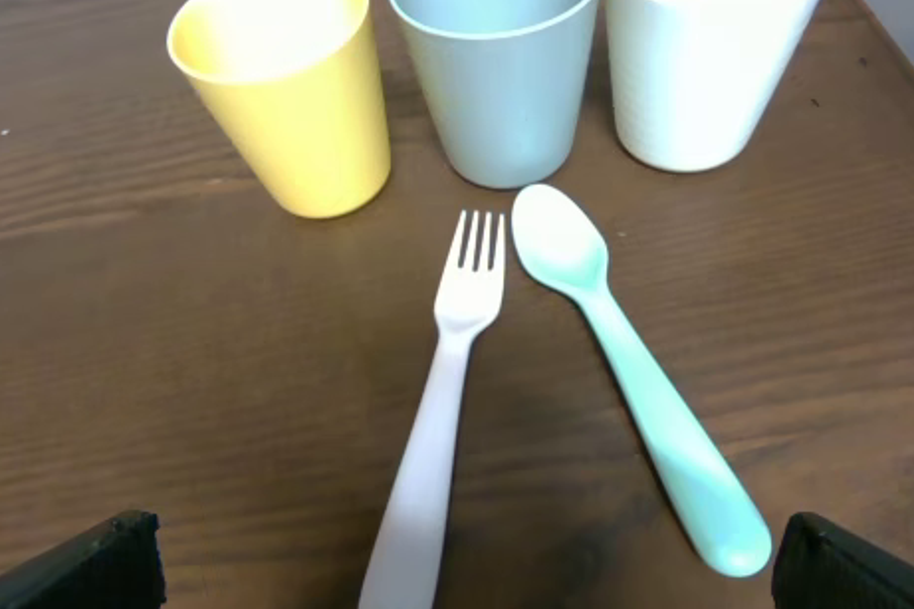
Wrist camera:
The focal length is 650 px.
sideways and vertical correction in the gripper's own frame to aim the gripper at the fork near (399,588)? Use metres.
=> 0.018 metres to the left and 0.086 metres down.
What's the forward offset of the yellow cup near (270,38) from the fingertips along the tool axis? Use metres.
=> ~0.221 metres.
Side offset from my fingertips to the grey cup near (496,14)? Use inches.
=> 0.6 inches to the right.
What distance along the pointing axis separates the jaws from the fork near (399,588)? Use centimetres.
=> ~6.9 centimetres.
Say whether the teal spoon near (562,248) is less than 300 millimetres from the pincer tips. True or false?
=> True.
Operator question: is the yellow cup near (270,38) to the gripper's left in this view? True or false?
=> True.
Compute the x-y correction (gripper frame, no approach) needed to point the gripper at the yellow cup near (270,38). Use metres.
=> 0.079 metres to the left and 0.060 metres up.
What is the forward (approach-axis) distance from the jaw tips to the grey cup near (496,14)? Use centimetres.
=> ~23.3 centimetres.
